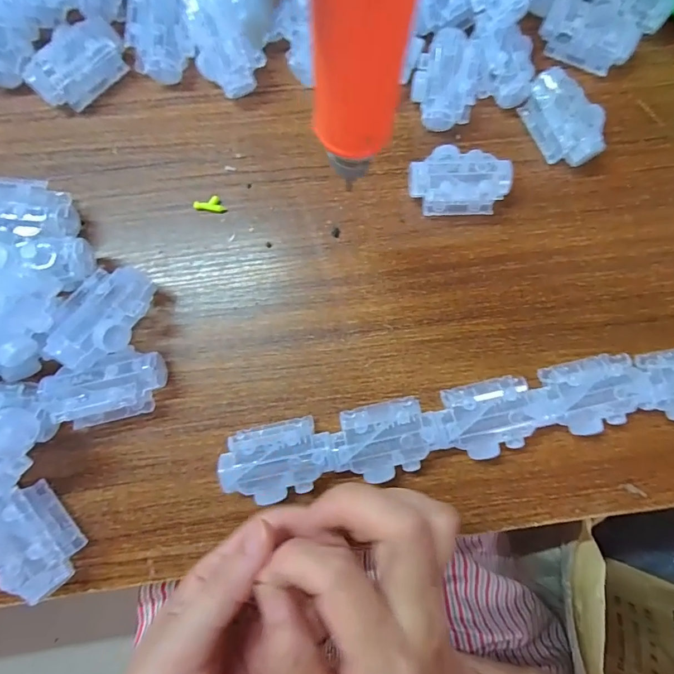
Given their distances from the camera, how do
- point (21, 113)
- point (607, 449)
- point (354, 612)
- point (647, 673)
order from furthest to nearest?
1. point (647, 673)
2. point (21, 113)
3. point (607, 449)
4. point (354, 612)

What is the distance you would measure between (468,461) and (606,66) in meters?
0.322

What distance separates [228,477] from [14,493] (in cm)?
12.4

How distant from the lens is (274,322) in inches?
11.81

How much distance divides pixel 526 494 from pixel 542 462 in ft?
0.080

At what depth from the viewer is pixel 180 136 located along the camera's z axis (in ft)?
1.039

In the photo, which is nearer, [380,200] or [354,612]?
[354,612]

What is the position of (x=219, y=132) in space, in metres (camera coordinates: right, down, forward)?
(-0.088, -0.155, 0.318)

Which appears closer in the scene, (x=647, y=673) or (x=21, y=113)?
(x=21, y=113)

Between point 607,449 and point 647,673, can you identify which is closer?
point 607,449

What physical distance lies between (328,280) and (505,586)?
1.053ft

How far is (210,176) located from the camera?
311mm

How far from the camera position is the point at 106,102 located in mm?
319

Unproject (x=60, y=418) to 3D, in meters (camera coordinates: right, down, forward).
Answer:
(-0.165, 0.048, 0.263)

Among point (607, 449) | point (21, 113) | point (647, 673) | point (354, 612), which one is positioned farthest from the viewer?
point (647, 673)

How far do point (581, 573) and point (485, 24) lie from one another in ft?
1.597

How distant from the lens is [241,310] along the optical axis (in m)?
0.301

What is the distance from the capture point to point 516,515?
0.278 meters

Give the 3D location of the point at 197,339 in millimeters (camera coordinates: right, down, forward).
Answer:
(-97, 1, 302)

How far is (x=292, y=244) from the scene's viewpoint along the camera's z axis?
0.305 meters

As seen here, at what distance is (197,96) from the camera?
324 mm

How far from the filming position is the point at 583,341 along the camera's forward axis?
295 millimetres

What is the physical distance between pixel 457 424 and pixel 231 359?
159 millimetres
